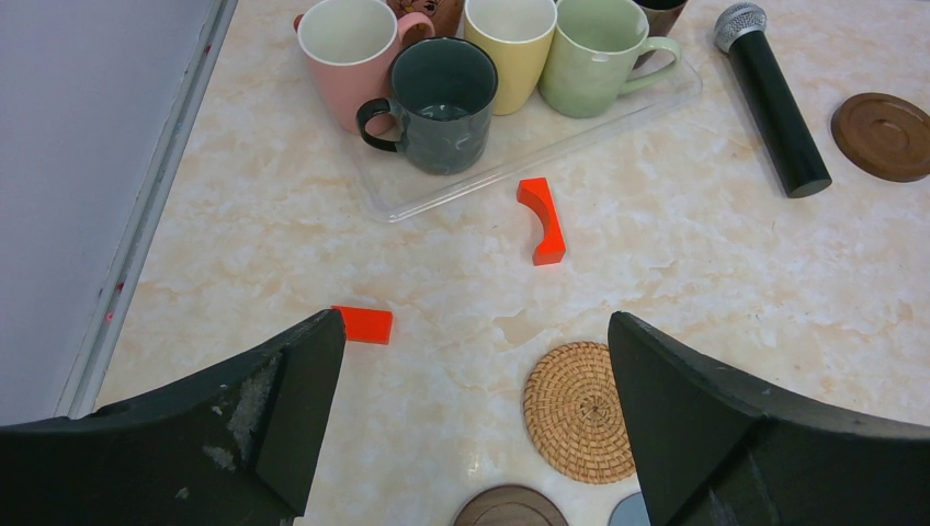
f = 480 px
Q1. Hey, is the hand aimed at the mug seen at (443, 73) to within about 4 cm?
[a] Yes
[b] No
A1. [b] No

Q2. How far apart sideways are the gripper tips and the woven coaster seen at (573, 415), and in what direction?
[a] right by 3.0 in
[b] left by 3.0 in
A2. [a] right by 3.0 in

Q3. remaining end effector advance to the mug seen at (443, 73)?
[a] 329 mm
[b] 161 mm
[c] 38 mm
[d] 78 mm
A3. [a] 329 mm

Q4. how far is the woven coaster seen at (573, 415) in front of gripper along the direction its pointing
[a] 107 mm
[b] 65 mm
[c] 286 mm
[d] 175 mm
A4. [b] 65 mm

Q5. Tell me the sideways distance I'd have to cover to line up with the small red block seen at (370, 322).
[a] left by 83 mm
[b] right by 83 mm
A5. [a] left by 83 mm

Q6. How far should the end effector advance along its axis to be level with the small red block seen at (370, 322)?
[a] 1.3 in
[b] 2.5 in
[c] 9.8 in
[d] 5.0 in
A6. [d] 5.0 in

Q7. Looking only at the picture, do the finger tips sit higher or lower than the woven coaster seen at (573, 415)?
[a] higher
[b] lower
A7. [a] higher

